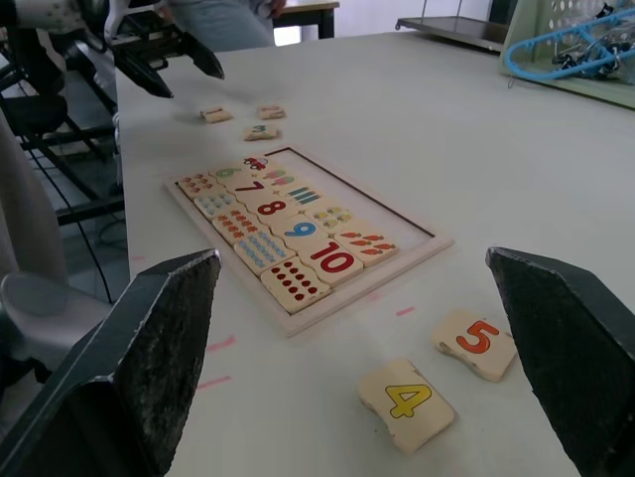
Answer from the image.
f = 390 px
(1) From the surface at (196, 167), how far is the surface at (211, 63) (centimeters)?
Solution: ~20.7 centimeters
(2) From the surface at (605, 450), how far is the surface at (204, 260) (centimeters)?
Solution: ~8.4 centimeters
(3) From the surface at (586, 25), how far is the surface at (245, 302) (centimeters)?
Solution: ~58.0 centimeters
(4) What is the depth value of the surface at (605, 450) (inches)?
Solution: 2.4 inches from the camera.
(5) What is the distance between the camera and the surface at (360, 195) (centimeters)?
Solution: 29.8 centimeters.
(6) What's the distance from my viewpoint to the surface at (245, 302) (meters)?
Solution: About 0.215 meters from the camera.
